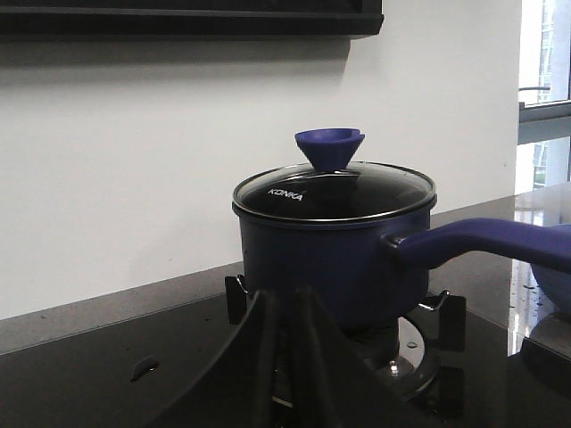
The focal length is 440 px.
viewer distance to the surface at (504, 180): 0.844 m
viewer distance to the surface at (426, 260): 0.274 m
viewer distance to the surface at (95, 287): 0.551 m
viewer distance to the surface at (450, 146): 0.769 m
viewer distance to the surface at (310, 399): 0.070 m
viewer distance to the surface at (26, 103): 0.482 m
